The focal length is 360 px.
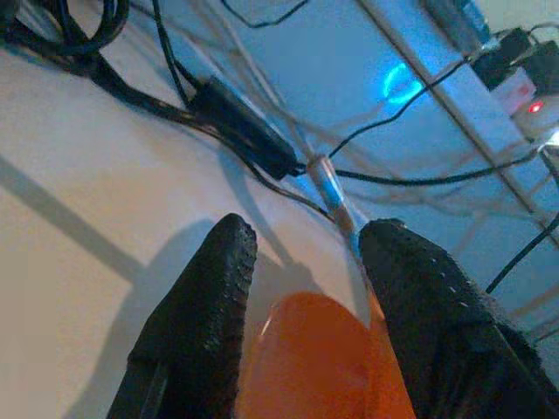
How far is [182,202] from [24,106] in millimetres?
97

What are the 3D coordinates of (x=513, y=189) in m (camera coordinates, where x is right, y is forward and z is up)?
(0.288, 0.439, 0.029)

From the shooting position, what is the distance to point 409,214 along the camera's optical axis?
0.474 metres

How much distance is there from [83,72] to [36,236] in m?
0.153

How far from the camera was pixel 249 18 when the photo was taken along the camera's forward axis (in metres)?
0.388

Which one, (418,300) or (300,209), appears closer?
(418,300)

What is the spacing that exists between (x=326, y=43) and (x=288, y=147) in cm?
12.4

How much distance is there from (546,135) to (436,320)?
45.8cm

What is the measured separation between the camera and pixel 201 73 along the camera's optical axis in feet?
1.318

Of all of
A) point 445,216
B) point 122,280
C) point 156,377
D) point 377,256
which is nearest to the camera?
point 156,377

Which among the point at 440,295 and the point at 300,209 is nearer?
the point at 440,295

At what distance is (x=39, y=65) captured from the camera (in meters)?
0.215

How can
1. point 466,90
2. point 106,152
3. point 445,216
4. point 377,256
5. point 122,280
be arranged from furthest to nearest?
point 445,216, point 466,90, point 106,152, point 122,280, point 377,256

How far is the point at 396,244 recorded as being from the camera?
86 millimetres

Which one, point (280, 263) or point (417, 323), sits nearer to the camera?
point (417, 323)

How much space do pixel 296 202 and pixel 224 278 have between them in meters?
0.342

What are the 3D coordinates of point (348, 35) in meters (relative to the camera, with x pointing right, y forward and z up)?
(0.072, 0.384, 0.195)

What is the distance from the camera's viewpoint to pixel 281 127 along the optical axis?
436 millimetres

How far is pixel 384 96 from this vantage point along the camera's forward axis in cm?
40.7

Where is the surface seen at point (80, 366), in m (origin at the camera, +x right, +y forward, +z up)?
(-0.066, 0.115, -0.050)

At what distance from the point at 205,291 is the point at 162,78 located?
34.0cm

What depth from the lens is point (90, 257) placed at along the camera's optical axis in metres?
0.147

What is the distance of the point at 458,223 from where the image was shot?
18.54 inches
